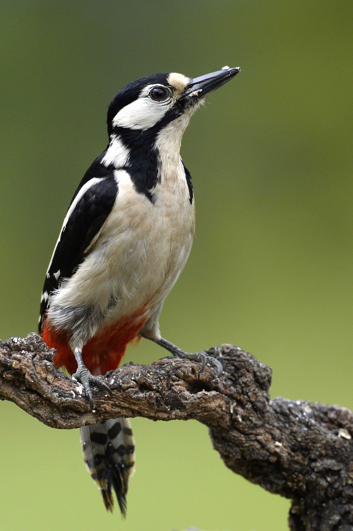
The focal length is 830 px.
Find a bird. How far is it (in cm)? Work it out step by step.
Pixel: (124, 254)
Edge pixels: (105, 506), (162, 73)
Span in the image = √((162 − 105)² + (506 − 73)²) = 437 px
Physical span ≈ 21.5 cm
Depth = focal length × physical span / span in the image = 830 × 21.5 / 437 = 40.8 cm
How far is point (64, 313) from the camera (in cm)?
41.1
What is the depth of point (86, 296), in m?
0.405
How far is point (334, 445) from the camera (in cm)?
41.6
